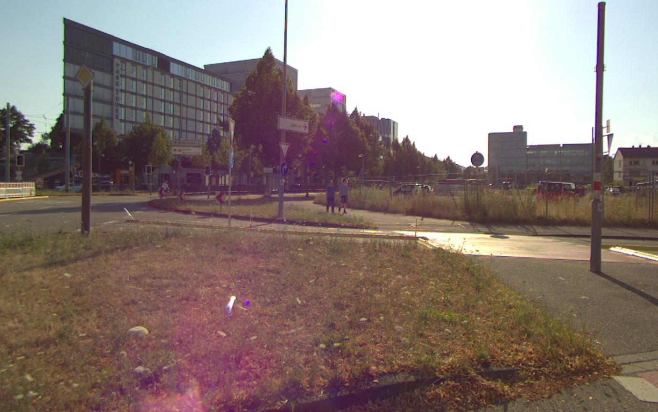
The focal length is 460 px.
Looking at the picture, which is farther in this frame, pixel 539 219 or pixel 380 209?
pixel 380 209

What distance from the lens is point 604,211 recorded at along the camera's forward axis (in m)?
18.2

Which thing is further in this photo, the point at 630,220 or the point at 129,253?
the point at 630,220

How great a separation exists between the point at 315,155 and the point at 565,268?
162ft

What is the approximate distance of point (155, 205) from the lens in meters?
22.5

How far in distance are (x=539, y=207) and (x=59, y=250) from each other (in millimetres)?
16877

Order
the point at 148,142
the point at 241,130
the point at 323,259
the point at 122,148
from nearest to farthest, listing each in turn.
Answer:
the point at 323,259 → the point at 241,130 → the point at 148,142 → the point at 122,148

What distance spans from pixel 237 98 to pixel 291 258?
129 ft

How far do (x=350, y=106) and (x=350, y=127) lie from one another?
497 inches

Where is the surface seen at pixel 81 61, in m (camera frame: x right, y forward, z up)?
(-5.63, 10.00, 3.16)

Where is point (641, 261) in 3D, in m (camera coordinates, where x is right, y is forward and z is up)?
(5.82, 9.05, -0.98)

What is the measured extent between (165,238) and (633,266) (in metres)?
8.59

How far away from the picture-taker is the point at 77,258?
671cm

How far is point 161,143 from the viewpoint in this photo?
65.0m

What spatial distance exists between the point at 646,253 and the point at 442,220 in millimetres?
7820

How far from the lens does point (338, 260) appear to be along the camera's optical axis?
7.45 meters

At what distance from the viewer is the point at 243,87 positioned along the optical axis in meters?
45.1

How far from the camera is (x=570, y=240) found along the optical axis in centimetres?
1249

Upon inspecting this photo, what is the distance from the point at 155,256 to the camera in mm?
7144

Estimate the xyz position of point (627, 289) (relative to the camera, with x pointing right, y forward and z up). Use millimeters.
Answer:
(4164, 6789, -1105)

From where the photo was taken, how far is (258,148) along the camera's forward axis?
148ft

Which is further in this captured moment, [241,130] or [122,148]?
[122,148]

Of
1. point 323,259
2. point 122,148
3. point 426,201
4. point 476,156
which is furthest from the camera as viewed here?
point 122,148
